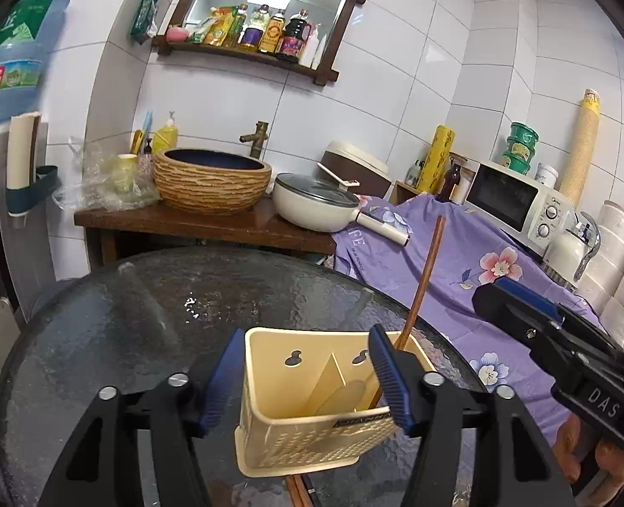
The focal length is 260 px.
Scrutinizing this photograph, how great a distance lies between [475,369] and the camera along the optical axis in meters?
0.570

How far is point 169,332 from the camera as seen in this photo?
0.310 meters

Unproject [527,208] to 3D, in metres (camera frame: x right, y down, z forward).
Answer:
(0.787, -0.174, 0.691)

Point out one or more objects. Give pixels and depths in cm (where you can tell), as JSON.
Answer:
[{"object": "beige plastic utensil holder", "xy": [308, 438], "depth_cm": 13.2}, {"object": "dark round glass table", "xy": [140, 316]}, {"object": "microwave", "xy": [515, 198], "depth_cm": 74.6}]

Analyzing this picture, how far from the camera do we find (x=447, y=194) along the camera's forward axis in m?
0.999

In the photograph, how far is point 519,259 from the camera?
64.6 cm

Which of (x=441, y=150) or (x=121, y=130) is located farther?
(x=441, y=150)

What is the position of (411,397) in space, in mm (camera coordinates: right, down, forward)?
(31, 45, 67)

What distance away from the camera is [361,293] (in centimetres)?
56.3

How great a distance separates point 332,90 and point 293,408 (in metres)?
1.135

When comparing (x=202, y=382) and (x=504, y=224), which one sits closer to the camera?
(x=202, y=382)

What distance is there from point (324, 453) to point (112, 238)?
724 mm

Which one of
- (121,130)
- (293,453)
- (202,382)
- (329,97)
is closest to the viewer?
(202,382)

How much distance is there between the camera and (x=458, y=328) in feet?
2.210

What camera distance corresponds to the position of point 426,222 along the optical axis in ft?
3.280

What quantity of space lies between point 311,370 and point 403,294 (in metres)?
0.626

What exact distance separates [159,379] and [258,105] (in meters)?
1.002

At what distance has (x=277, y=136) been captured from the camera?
99.8 centimetres
